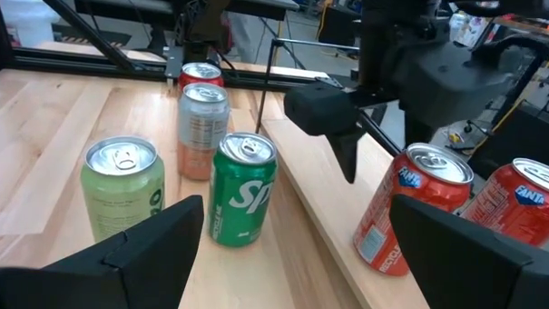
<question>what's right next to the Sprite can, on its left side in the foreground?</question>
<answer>a light green can</answer>
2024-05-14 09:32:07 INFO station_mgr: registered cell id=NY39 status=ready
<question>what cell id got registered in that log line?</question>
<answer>NY39</answer>
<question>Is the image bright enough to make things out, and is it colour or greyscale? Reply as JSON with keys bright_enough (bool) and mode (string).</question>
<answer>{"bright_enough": true, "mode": "colour"}</answer>
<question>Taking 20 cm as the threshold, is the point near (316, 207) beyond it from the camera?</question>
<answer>yep</answer>
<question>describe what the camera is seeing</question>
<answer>Several drink cans stand on light wooden surfaces in a cluttered workspace, with black gripper jaws at the bottom of the frame and another black robot arm or gripper at the upper right.</answer>
